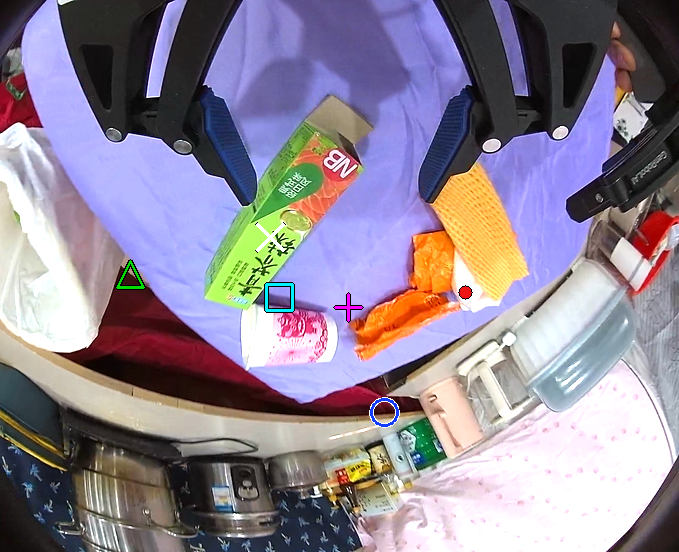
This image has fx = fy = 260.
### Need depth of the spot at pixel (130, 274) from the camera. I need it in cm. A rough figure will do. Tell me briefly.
About 43 centimeters from the camera.

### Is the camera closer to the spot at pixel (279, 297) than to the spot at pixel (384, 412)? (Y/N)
Y.

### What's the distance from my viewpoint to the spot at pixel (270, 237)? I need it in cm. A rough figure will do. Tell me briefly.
17 centimeters or so.

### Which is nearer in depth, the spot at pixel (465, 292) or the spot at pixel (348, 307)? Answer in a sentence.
That's the spot at pixel (465, 292).

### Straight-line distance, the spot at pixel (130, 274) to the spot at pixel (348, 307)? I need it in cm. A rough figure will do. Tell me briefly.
Best guess: 47 centimeters.

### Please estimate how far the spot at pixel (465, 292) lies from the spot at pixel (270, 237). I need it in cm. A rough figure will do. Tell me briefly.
approx 19 centimeters

